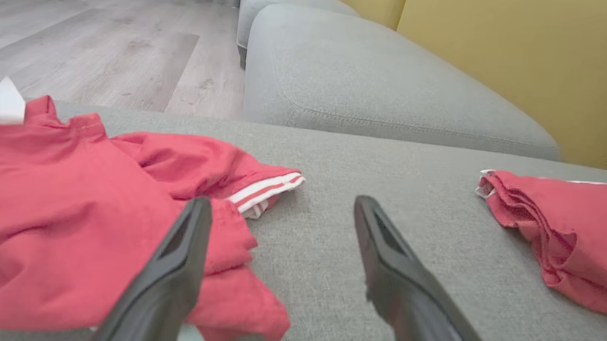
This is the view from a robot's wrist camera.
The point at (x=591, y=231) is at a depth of 24 cm.
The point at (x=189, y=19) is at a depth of 246 cm.
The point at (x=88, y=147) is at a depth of 23 cm.
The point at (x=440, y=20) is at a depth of 124 cm.
